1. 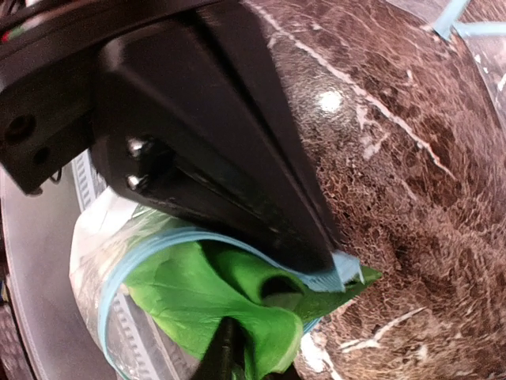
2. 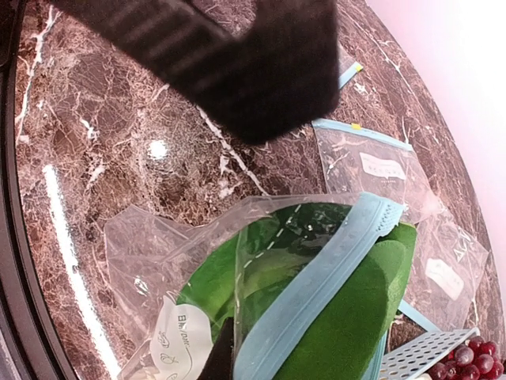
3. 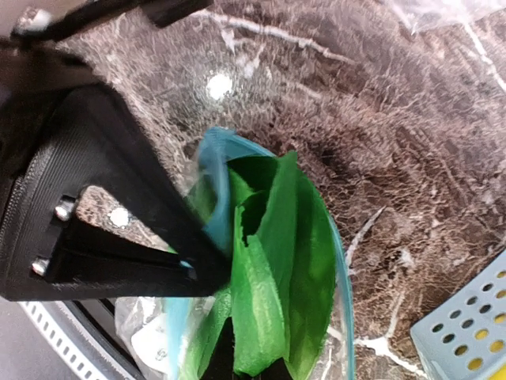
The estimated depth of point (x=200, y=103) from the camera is seventeen centimetres.
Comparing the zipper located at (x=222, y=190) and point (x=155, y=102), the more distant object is point (x=155, y=102).
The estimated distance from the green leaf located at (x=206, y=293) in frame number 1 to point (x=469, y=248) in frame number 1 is eighteen centimetres.
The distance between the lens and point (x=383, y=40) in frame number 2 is forty-six centimetres.
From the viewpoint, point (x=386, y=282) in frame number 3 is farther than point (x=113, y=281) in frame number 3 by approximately eight centimetres.
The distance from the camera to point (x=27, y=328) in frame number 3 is twenty-one centimetres.
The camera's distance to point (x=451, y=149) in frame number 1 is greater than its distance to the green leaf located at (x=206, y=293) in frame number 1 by seven centimetres.
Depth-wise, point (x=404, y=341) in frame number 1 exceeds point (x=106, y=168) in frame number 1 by eight centimetres.
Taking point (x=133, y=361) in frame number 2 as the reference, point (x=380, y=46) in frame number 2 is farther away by twenty-six centimetres.
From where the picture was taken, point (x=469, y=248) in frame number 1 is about fifteen centimetres away.
